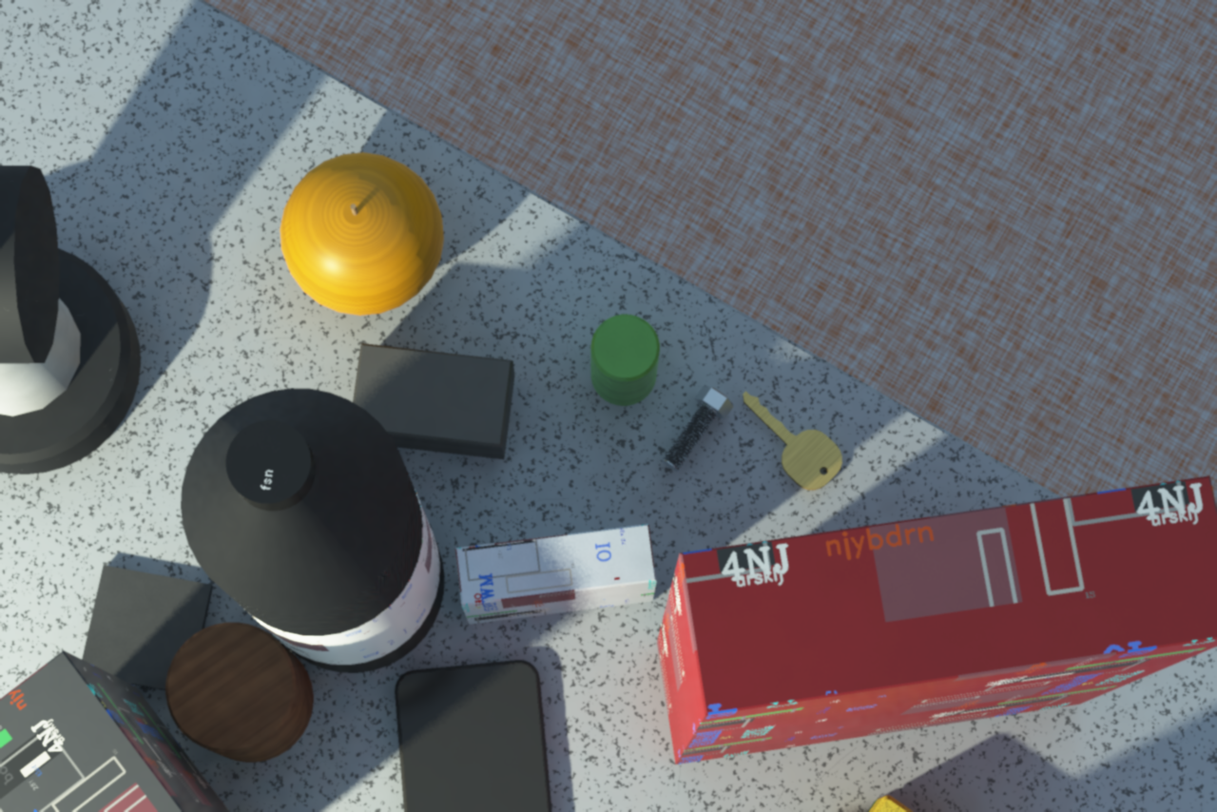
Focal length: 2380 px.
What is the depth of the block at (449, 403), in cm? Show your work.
Real size ~ 7.4 cm
Opposite edges: (353, 392), (509, 410)
Size in pixels = sqrt((509 - 353)**2 + (410 - 392)**2) = 157 px
Depth = focal length * real size / size in pixels = 2380 * 7.4 / 157 = 112.2 cm
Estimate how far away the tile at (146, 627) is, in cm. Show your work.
Real size ~ 5.3 cm
Opposite edges: (133, 684), (158, 576)
Size in pixels = sqrt((158 - 133)**2 + (684 - 576)**2) = 111 px
Depth = focal length * real size / size in pixels = 2380 * 5.3 / 111 = 113.6 cm
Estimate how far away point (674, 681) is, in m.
1.023
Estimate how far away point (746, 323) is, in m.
1.171
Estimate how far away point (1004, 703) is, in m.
1.035
